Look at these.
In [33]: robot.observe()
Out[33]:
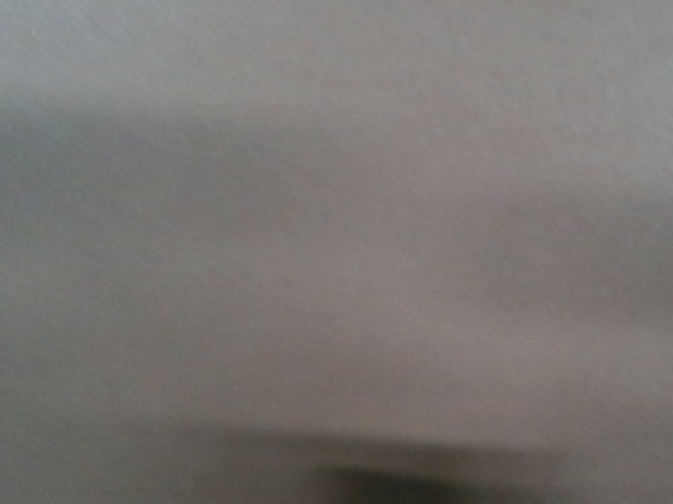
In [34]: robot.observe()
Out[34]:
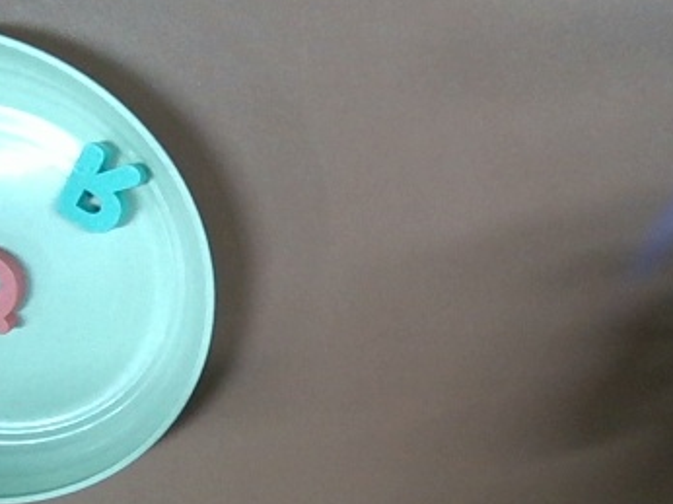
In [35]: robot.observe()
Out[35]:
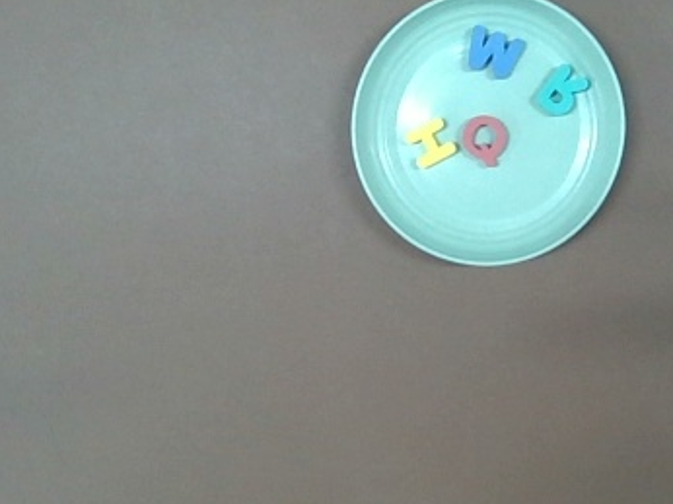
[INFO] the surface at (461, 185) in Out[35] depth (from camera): 57.3 centimetres
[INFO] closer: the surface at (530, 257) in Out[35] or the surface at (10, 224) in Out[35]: The surface at (530, 257) in Out[35]
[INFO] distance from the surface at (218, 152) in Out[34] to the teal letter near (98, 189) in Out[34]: 5.0 centimetres
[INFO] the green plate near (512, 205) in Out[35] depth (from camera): 56.7 centimetres
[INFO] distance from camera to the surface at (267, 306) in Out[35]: 61.8 centimetres
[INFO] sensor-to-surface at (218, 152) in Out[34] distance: 33.0 centimetres
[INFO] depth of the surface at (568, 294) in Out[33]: 17.3 centimetres
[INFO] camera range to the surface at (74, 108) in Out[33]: 18.3 centimetres
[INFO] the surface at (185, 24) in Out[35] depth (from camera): 59.7 centimetres
